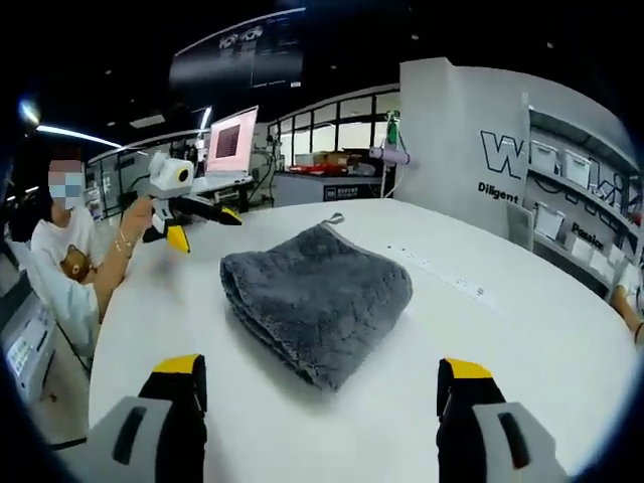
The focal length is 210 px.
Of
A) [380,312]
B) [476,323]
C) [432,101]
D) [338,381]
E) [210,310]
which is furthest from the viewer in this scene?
[432,101]

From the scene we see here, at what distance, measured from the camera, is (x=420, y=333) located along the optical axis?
251 millimetres

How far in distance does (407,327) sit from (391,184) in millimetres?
2432

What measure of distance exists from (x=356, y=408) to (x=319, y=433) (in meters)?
0.047

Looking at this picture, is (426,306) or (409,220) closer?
(426,306)

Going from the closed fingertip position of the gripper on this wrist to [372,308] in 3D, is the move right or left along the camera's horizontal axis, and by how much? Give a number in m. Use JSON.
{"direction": "right", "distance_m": 0.041}

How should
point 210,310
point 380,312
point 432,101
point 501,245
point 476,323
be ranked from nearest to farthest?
point 380,312 < point 476,323 < point 210,310 < point 501,245 < point 432,101

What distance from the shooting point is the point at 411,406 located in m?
0.166

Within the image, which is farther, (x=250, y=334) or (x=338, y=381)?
(x=250, y=334)

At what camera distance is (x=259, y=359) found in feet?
0.762

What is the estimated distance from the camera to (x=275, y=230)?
0.594 meters

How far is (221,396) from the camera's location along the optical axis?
0.181 metres

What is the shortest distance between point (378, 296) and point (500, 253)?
1.518ft

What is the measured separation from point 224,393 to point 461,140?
2.623 m

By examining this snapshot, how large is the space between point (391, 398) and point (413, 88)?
2.938 m

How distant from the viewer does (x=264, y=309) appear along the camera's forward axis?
0.672ft

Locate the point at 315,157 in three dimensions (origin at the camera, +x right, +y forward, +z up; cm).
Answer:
(-8.9, 239.3, 123.8)

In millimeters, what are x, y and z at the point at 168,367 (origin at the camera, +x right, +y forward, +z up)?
(-75, 71, -53)

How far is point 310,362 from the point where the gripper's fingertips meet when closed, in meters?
0.054

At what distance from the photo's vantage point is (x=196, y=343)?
0.812ft

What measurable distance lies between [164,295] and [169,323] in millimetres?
101

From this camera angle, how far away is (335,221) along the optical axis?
2.064 feet

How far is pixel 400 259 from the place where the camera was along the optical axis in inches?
16.64

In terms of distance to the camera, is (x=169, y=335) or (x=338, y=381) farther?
(x=169, y=335)

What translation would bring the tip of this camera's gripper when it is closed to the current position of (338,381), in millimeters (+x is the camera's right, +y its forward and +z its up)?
(3, 34, -53)

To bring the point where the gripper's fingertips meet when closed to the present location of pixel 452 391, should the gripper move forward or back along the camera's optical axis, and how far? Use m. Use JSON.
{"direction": "back", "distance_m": 0.065}

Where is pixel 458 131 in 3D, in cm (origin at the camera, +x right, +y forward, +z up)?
(149.0, 164.6, 139.0)
